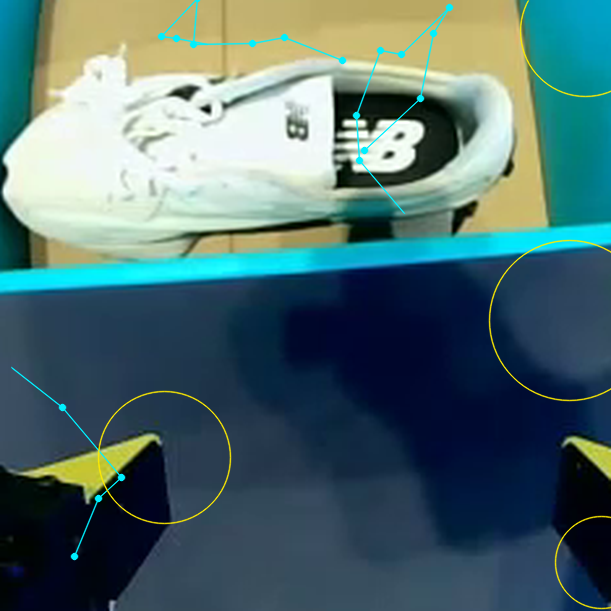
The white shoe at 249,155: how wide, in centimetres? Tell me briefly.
That'd be about 7.5 cm.
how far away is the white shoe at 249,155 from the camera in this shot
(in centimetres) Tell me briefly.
Roughly 24.3 cm.
